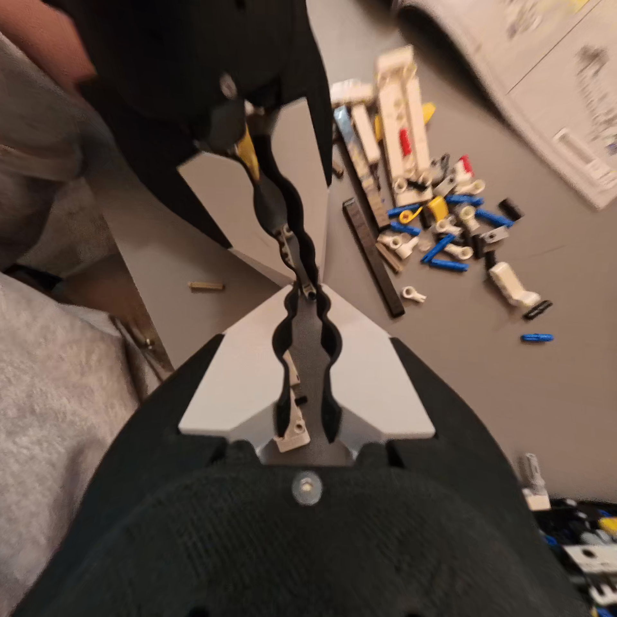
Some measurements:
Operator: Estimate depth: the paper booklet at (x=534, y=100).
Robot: About 16.7 centimetres
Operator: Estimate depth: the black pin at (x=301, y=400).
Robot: About 18.3 centimetres
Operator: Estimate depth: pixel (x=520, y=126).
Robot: About 16.8 centimetres
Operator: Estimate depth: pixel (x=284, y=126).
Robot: About 11.4 centimetres
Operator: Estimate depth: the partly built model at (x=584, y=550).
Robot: About 13.6 centimetres
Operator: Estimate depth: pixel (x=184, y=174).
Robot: About 10.6 centimetres
